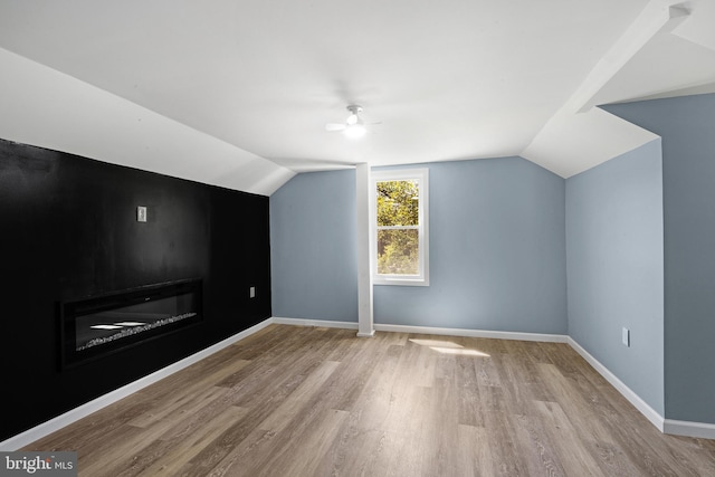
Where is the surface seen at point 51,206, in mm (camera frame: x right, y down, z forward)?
(-2159, -229, 2285)

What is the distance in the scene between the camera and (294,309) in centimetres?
495

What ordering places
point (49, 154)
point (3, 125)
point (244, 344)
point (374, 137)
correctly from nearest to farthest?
point (3, 125) → point (49, 154) → point (374, 137) → point (244, 344)

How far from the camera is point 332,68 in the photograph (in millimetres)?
1853

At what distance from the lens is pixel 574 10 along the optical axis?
54.4 inches

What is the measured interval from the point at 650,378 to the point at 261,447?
275cm

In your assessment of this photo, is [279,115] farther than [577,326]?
No

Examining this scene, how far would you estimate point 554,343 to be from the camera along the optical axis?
392 cm

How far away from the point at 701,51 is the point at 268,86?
2.32m

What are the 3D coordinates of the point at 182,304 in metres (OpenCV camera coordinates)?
(-1.88, 0.71, 3.48)

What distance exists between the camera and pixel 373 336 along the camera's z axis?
4312 mm

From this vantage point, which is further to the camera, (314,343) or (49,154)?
(314,343)

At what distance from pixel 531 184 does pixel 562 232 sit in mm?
697

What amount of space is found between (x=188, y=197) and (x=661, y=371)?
14.2 feet

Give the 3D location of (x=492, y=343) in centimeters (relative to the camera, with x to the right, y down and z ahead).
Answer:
(166, 129, 398)

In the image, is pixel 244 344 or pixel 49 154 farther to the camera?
pixel 244 344

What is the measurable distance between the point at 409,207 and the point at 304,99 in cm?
256

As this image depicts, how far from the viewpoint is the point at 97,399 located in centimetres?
254

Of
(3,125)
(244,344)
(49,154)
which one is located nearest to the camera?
(3,125)

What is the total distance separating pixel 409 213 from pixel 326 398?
266cm

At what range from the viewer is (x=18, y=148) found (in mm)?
2100

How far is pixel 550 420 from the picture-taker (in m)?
2.34

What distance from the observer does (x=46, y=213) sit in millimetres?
2254
